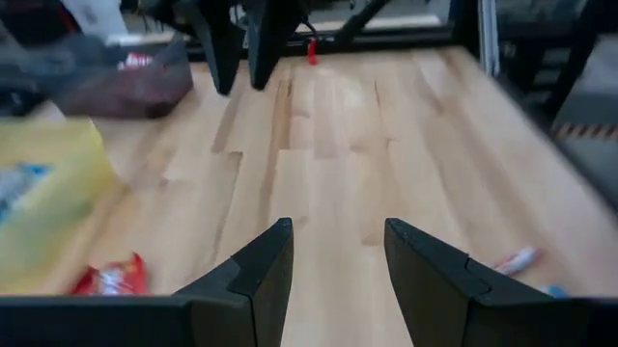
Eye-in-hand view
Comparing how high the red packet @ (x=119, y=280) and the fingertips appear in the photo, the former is lower.
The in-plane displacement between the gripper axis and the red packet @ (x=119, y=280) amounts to 171 mm to the left and 114 mm down.
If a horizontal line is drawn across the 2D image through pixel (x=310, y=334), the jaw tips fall above it.
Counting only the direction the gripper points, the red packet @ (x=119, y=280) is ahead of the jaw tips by 116 mm.
